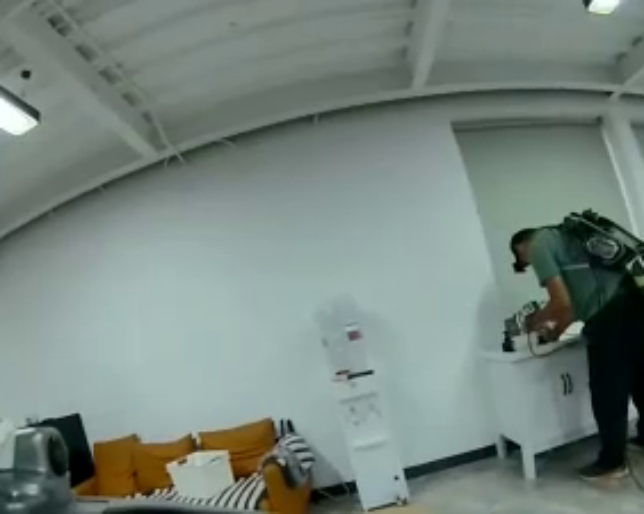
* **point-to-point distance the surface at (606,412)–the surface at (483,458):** 0.98 m
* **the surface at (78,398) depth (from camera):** 2.31 m
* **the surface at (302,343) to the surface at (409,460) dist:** 1.10 m
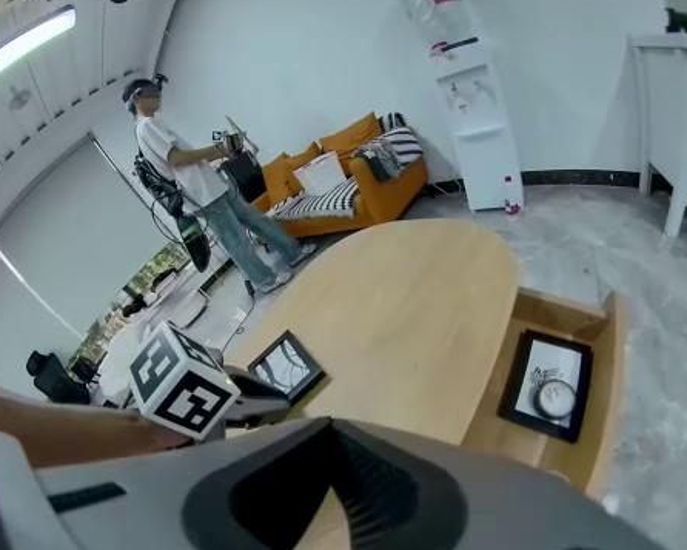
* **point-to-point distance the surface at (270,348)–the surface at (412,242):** 0.36 m
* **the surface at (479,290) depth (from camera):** 0.31 m
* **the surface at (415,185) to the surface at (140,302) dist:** 3.34 m
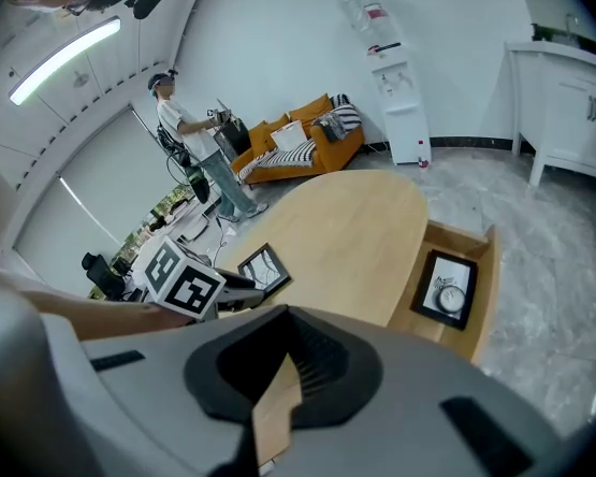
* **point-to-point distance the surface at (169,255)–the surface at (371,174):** 0.52 m
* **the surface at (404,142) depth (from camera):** 0.95 m
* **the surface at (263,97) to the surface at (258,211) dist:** 1.43 m
